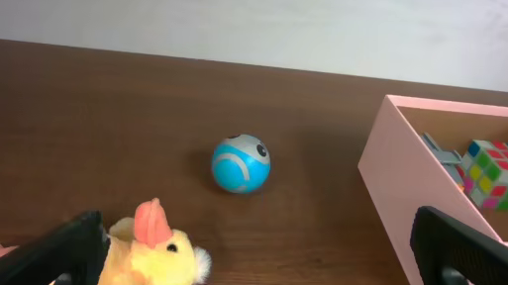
Question: Euclidean distance, fingertips → the blue-striped ball in inches? Roughly is fine. Leave out the unit.
Answer: 8

Question: Say how far the tool tip is from the multicoloured cube. (Unit: inches) Roughly is fine. Leave out the unit.
Answer: 14

